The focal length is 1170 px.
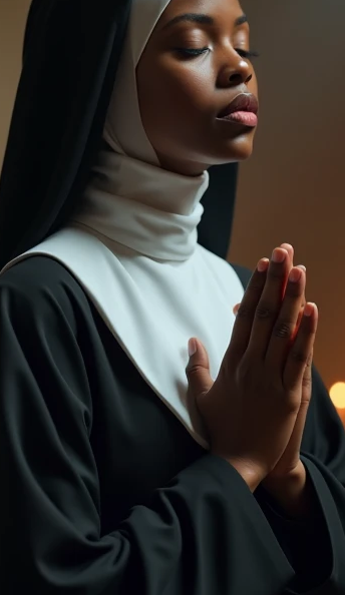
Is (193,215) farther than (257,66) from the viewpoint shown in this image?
No

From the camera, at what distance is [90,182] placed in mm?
1622

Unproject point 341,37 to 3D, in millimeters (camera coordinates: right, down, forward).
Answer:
(1213, -1868, 8355)

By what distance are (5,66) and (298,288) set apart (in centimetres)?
874

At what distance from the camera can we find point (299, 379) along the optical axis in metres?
1.44

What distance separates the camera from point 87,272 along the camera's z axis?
1.51 meters

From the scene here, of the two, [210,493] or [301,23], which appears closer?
[210,493]

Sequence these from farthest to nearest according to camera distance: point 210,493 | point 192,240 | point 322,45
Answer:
point 322,45 → point 192,240 → point 210,493

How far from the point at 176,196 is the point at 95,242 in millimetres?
127

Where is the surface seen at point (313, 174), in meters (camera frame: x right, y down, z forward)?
(1.02, -0.89, 8.47)

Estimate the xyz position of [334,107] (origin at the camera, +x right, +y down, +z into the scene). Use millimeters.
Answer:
(1166, -1368, 8387)

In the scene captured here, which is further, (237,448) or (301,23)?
(301,23)

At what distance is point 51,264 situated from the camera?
4.92 feet

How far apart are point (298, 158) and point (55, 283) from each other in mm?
7196

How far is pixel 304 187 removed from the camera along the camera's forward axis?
850cm

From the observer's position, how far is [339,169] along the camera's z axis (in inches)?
329

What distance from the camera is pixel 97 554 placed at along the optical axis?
133 cm

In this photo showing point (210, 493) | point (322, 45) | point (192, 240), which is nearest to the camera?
point (210, 493)

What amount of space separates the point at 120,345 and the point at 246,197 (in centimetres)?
723

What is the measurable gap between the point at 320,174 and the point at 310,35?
3.38 feet

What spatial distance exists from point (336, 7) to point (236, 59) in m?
7.16

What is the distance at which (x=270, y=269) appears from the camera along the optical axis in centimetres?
141

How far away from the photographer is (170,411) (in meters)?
1.50
